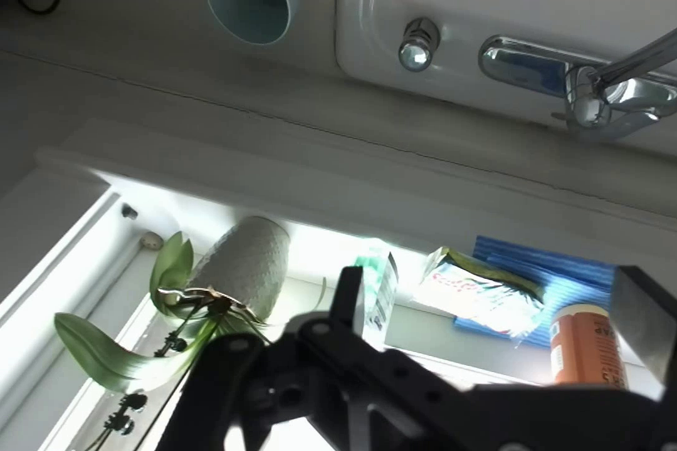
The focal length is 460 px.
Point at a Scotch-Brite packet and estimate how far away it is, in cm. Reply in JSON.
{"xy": [472, 290], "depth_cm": 45.8}
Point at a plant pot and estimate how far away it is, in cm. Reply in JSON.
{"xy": [241, 267], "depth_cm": 42.8}
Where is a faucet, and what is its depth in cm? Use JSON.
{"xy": [601, 86], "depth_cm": 50.0}
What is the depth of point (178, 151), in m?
0.527
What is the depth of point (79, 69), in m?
0.615
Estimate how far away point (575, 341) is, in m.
0.447
